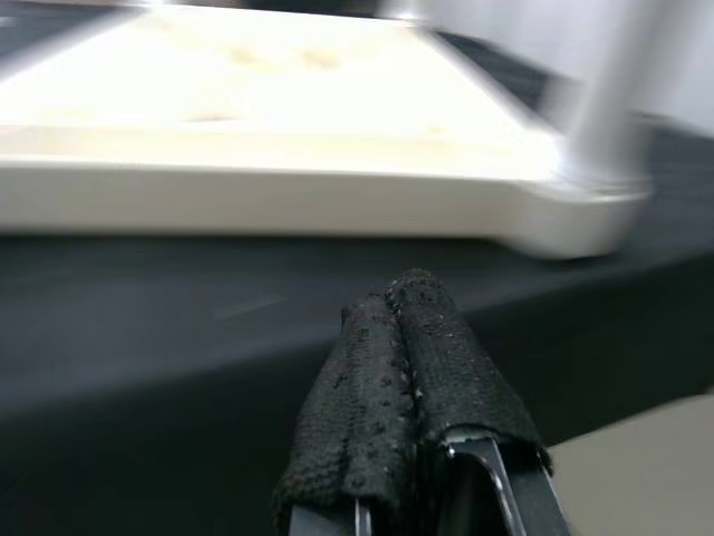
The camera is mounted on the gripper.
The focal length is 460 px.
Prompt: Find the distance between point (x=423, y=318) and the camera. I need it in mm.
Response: I'd estimate 77 millimetres.

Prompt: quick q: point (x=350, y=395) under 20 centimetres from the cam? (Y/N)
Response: Y.

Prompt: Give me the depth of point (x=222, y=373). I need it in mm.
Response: Roughly 186 millimetres.

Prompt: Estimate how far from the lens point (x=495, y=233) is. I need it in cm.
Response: Roughly 24.9 centimetres.

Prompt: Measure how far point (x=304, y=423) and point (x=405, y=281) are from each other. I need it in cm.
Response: The distance is about 4.0 centimetres.

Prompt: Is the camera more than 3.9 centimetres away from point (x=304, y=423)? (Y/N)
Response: Y.

